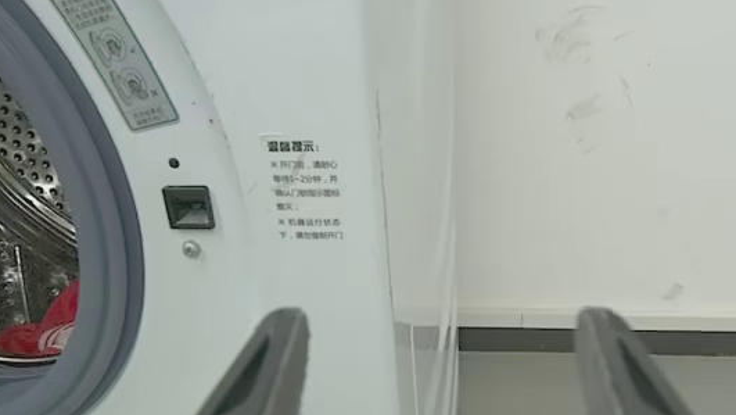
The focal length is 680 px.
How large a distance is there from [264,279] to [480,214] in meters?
0.65

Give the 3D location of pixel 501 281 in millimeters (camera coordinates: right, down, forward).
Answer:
(193, 106, 985)

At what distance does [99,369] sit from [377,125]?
228 mm

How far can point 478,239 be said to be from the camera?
961 mm

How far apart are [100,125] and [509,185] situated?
2.179 ft

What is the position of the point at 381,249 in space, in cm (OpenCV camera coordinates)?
(0.6, 1.9, 32.0)

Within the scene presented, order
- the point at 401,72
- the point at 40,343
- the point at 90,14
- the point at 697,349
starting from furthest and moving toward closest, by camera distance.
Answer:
1. the point at 697,349
2. the point at 40,343
3. the point at 401,72
4. the point at 90,14

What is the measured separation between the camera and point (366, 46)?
11.25 inches

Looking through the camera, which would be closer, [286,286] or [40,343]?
[286,286]

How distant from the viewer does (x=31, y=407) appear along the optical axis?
0.42 meters

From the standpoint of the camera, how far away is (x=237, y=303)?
364 mm

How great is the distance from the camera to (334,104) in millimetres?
295

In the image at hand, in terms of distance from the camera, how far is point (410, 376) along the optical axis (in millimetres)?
396

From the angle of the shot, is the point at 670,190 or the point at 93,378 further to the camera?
the point at 670,190

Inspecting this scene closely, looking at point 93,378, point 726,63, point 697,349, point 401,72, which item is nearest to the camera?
point 401,72

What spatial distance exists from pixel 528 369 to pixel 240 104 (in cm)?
79.0

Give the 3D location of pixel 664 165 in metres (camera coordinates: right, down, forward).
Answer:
(0.385, -0.056, 0.873)

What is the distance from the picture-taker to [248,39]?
0.957ft

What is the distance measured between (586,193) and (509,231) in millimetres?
117

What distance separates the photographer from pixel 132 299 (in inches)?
14.98

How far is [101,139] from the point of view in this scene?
347 mm

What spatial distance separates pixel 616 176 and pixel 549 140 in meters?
0.10
